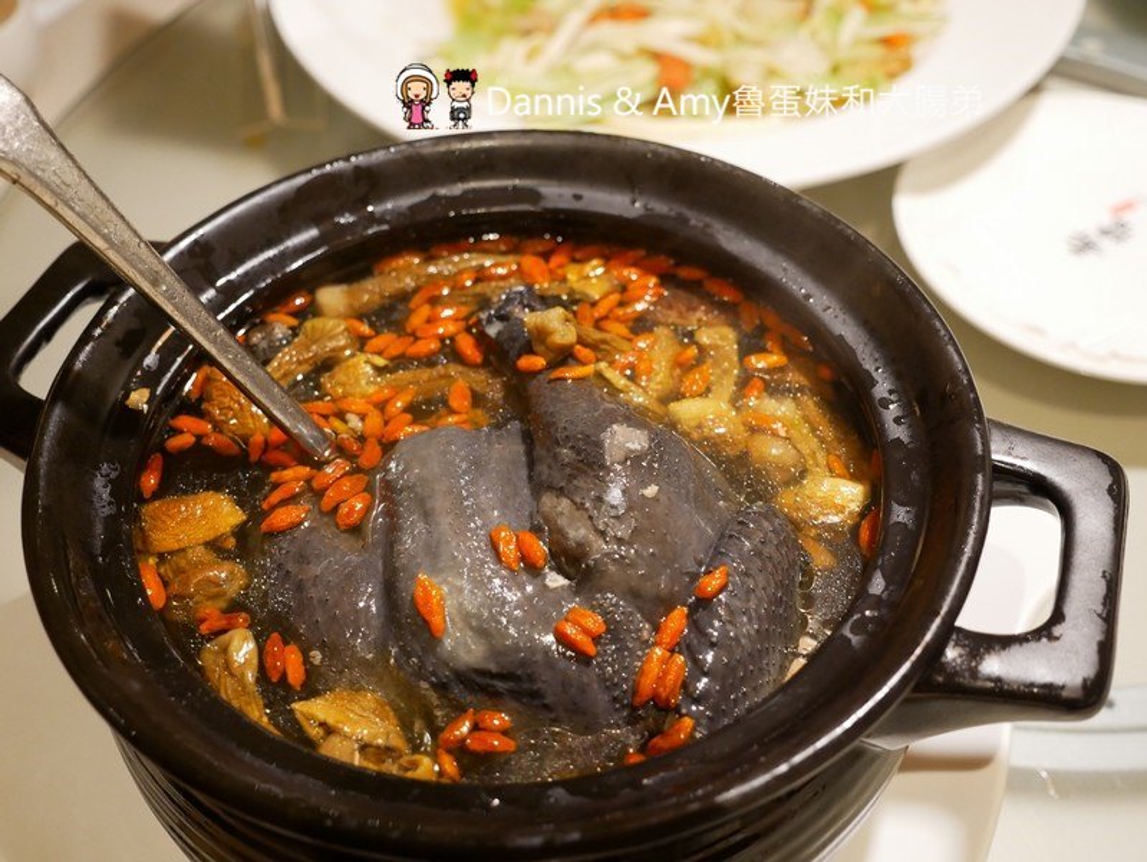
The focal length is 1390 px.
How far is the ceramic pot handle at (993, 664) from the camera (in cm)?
33.4
